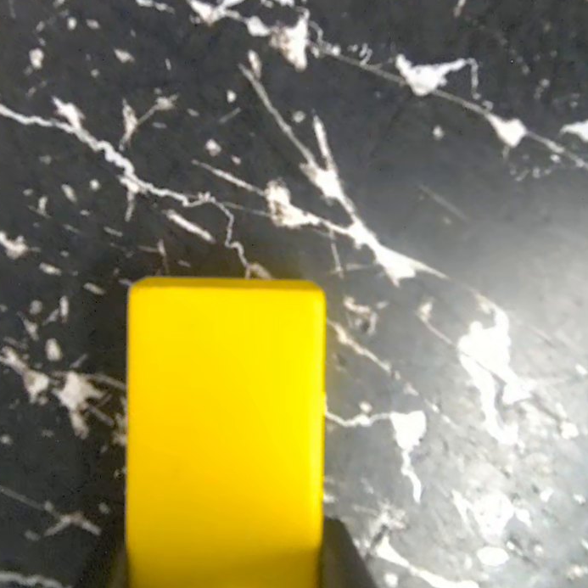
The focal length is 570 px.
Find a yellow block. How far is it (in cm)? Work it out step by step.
Location: (225, 343)
Opposite edges: (126, 514), (322, 517)
Size in pixels = sqrt((322 - 126)^2 + (517 - 514)^2) = 196 px
Physical size ≈ 2.8 cm
Distance = focal length * physical size / size in pixels = 570 * 2.8 / 196 = 8.1 cm
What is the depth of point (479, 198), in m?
0.099
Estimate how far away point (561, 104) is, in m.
0.099
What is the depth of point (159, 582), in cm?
8.1
